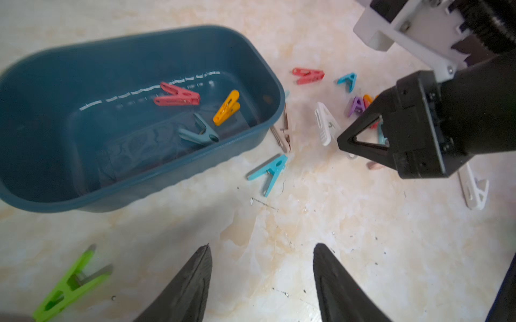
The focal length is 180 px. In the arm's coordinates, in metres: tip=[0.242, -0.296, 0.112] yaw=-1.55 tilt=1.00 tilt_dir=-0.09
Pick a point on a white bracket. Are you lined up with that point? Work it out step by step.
White bracket: at (404, 25)
Spot straight below the gripper: (242, 261)
Error right in the picture ≈ 0.109 m
Error up in the picture ≈ 0.150 m
Picture right, in the arm's axes = (cos(yaw), sin(yaw)) = (cos(-1.55), sin(-1.55)) = (0.021, -1.000)
Picture up, in the arm's axes = (-sin(yaw), cos(yaw)) = (1.000, 0.021)
Move = error right × picture right + error up × picture up = 0.109 × (0.021, -1.000) + 0.150 × (1.000, 0.021) = (0.152, -0.106) m
New position = tip + move = (0.242, -0.296) + (0.152, -0.106) = (0.394, -0.402) m
Length of the move = √(0.152² + (-0.106)²) = 0.185 m
Lined up (within 0.02 m)? 0.185 ≥ 0.02, so no
